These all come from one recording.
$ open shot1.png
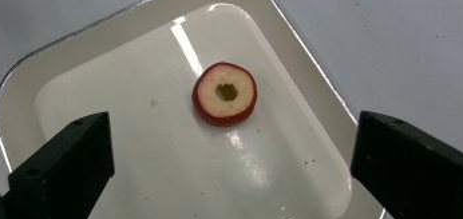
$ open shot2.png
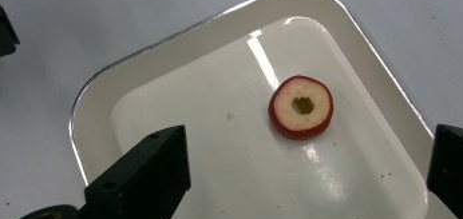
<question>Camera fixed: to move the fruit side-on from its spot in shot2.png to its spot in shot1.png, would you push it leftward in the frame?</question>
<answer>yes</answer>
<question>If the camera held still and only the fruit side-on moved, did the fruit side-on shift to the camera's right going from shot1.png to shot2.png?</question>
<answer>yes</answer>
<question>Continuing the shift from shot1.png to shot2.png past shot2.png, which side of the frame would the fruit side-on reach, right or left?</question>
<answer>right</answer>
